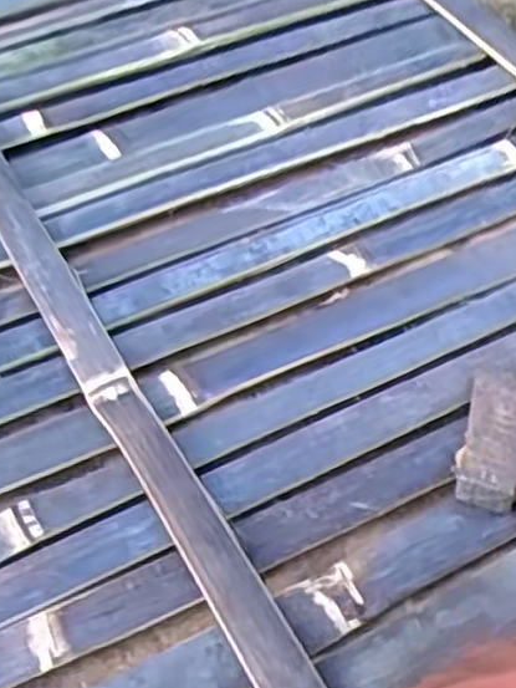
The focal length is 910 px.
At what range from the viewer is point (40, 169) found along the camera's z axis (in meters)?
0.702

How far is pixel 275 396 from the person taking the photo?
54.3 cm

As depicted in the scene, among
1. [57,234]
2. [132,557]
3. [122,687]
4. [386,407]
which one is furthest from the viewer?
[57,234]

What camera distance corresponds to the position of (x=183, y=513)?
1.557 feet

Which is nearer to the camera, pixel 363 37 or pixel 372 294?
pixel 372 294

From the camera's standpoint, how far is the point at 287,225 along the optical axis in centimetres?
63.3

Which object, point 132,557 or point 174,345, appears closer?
point 132,557

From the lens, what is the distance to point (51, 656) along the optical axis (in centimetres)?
43.9

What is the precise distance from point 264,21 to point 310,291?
0.334 metres

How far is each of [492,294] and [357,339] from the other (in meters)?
0.100

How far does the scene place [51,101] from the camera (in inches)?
29.87

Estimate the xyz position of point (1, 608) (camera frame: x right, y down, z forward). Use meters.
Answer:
(-0.130, 0.134, 0.459)

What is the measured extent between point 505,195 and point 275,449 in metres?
0.277

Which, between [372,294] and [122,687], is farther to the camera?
[372,294]

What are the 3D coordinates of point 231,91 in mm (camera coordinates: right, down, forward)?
(-20, -202, 756)

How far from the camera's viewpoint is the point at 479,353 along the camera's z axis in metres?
0.553

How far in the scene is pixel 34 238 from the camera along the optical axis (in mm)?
626

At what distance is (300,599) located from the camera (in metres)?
0.454

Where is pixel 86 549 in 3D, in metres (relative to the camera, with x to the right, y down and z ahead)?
(-0.090, 0.108, 0.476)

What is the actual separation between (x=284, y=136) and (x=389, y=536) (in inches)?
13.62

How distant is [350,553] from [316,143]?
336mm

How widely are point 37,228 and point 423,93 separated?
32.4 centimetres

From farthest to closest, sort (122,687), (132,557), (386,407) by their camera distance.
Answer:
(386,407), (132,557), (122,687)
